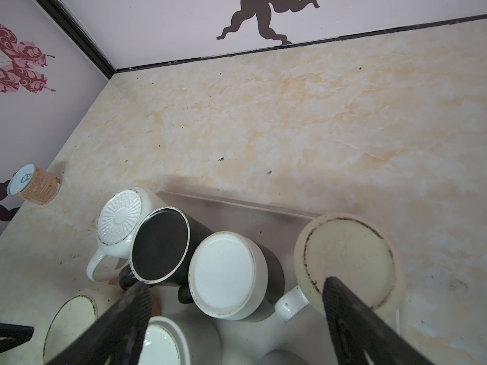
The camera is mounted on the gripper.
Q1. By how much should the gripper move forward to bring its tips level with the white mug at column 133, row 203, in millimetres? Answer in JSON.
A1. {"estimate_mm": 175}

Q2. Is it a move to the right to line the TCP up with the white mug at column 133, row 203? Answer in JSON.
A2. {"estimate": false}

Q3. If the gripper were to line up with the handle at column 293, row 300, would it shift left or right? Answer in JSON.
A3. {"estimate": "right"}

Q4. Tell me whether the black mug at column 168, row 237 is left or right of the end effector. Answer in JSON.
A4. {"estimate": "left"}

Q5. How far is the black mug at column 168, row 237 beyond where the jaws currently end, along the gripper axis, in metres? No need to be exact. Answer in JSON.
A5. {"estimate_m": 0.12}

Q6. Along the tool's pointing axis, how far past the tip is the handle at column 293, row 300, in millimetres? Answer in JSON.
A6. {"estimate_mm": 61}

